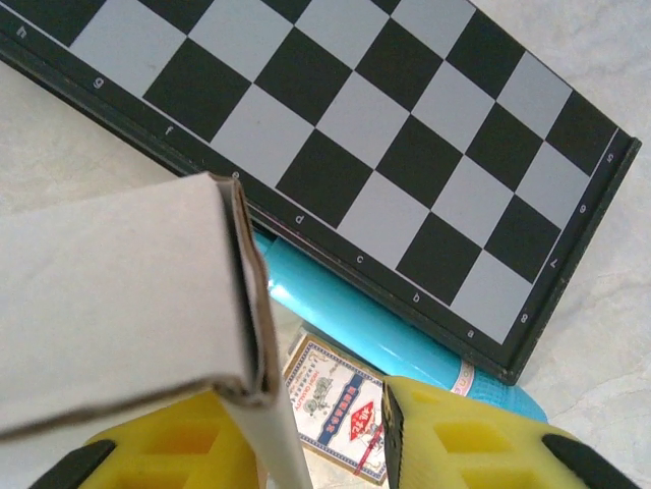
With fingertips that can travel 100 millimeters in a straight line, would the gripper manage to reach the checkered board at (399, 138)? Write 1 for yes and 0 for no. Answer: 0
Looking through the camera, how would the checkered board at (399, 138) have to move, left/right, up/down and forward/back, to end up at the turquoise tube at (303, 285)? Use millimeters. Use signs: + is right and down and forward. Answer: -54, 83, -2
